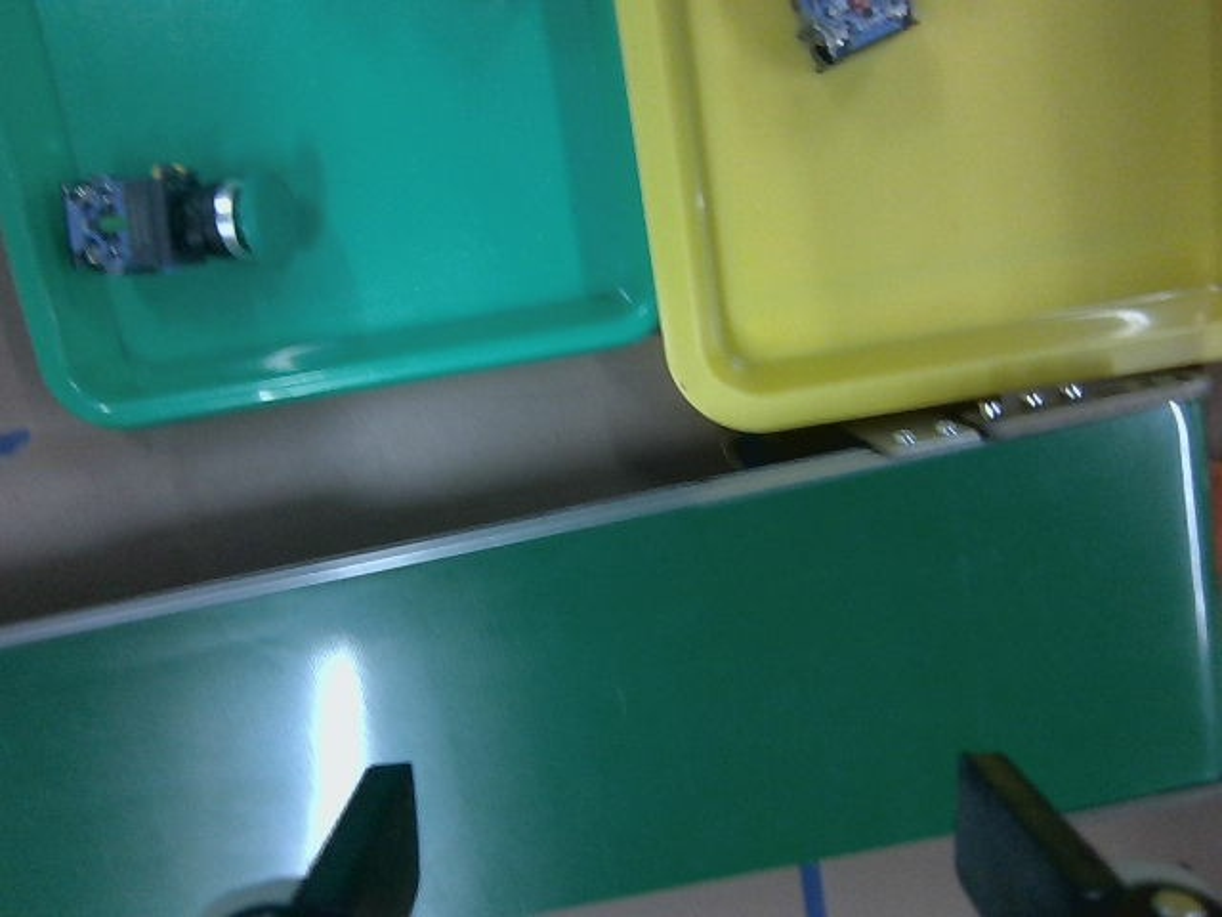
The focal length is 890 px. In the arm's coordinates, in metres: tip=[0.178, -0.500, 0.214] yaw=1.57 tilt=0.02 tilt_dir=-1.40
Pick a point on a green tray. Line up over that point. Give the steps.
Green tray: pixel (447, 138)
Going straight down, the gripper lands at: (657, 570)
Offset right in the picture ≈ -0.079 m
Offset up in the picture ≈ 0.163 m
Picture right, in the arm's axes = (cos(yaw), sin(yaw)) = (cos(1.57), sin(1.57)) = (0.001, 1.000)
Picture up, in the arm's axes = (-sin(yaw), cos(yaw)) = (-1.000, 0.001)
Move = offset right × picture right + offset up × picture up = -0.079 × (0.001, 1.000) + 0.163 × (-1.000, 0.001) = (-0.163, -0.079) m
Target = tip + move = (0.178, -0.500) + (-0.163, -0.079) = (0.015, -0.579) m
Distance to move = √((-0.163)² + (-0.079)²) = 0.181 m
Lined up already (within 0.02 m)? 0.181 ≥ 0.02, so no
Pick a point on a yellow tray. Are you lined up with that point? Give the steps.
Yellow tray: pixel (969, 211)
Going straight down, the gripper lands at: (657, 570)
Offset right in the picture ≈ 0.129 m
Offset up in the picture ≈ 0.131 m
Picture right, in the arm's axes = (cos(yaw), sin(yaw)) = (cos(1.57), sin(1.57)) = (0.001, 1.000)
Picture up, in the arm's axes = (-sin(yaw), cos(yaw)) = (-1.000, 0.001)
Move = offset right × picture right + offset up × picture up = 0.129 × (0.001, 1.000) + 0.131 × (-1.000, 0.001) = (-0.131, 0.129) m
Target = tip + move = (0.178, -0.500) + (-0.131, 0.129) = (0.047, -0.371) m
Distance to move = √((-0.131)² + 0.129²) = 0.184 m
Lined up (within 0.02 m)? 0.184 ≥ 0.02, so no
